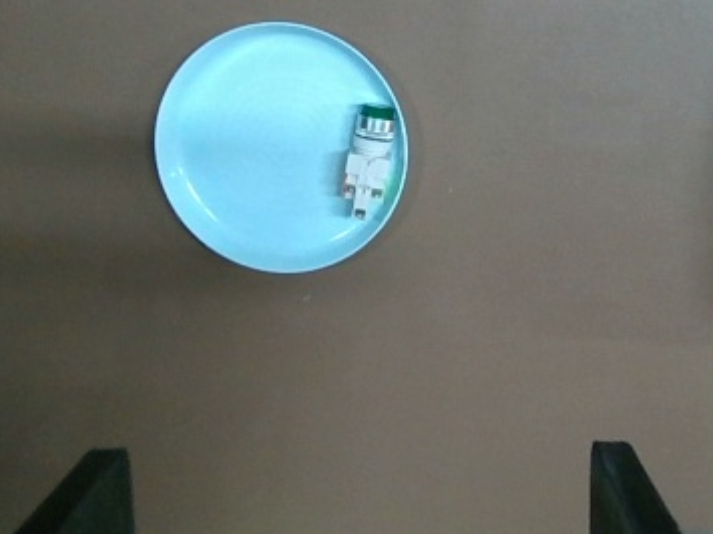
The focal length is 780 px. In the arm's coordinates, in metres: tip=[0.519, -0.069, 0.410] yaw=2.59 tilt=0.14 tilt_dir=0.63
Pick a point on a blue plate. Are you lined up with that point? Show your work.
Blue plate: pixel (258, 111)
Going straight down, the gripper lands at: (430, 129)
Error right in the image ≈ -0.127 m
Error up in the image ≈ 0.016 m
Image right, in the arm's axes = (cos(yaw), sin(yaw)) = (cos(2.59), sin(2.59)) = (-0.852, 0.524)
Image up, in the arm's axes = (-sin(yaw), cos(yaw)) = (-0.524, -0.852)
Move = error right × image right + error up × image up = -0.127 × (-0.852, 0.524) + 0.016 × (-0.524, -0.852) = (0.100, -0.080) m
New position = tip + move = (0.519, -0.069) + (0.100, -0.080) = (0.619, -0.149) m
Distance to move = √(0.100² + (-0.080)²) = 0.128 m
Lined up (within 0.02 m)? 0.128 ≥ 0.02, so no
